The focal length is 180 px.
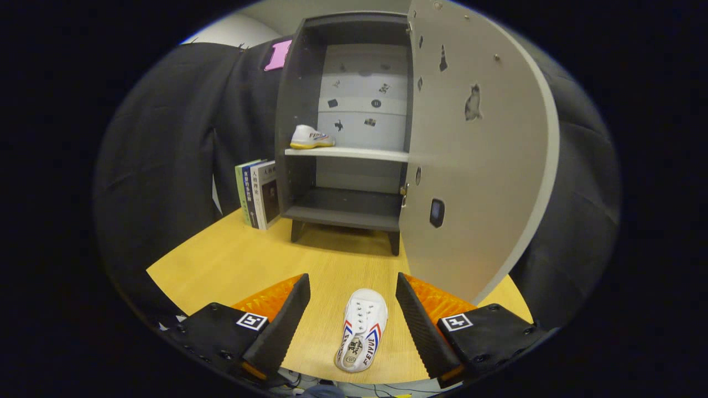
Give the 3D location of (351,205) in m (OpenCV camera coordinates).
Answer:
(-0.020, -0.001, 0.534)

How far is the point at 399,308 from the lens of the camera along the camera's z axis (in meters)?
0.310

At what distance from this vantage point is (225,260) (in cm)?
36.9

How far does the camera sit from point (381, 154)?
40.1cm

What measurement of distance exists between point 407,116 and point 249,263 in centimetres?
72.5

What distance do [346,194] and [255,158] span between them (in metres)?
0.635

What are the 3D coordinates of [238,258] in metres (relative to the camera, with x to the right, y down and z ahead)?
(-0.320, 0.161, 0.387)

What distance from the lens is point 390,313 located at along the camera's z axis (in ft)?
0.972

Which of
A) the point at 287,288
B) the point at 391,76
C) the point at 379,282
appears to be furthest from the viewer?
the point at 391,76

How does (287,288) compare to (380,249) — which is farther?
(380,249)

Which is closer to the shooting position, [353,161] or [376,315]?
[376,315]

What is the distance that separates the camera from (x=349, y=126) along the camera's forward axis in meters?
0.634

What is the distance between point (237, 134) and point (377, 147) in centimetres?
80.1

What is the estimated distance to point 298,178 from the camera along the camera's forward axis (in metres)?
0.540

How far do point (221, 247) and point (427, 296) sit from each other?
1.812 feet

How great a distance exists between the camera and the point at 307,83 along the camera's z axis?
0.464 metres

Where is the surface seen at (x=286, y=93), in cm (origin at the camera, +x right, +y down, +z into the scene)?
(-19.5, -35.2, 37.4)

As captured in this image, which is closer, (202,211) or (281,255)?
(281,255)

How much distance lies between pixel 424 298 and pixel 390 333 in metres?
0.250

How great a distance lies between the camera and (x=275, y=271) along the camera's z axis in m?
0.376

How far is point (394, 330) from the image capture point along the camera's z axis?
0.257 m

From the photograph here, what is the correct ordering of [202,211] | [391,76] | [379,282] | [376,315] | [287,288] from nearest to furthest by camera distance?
[287,288] → [376,315] → [379,282] → [391,76] → [202,211]

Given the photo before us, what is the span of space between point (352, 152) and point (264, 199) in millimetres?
342
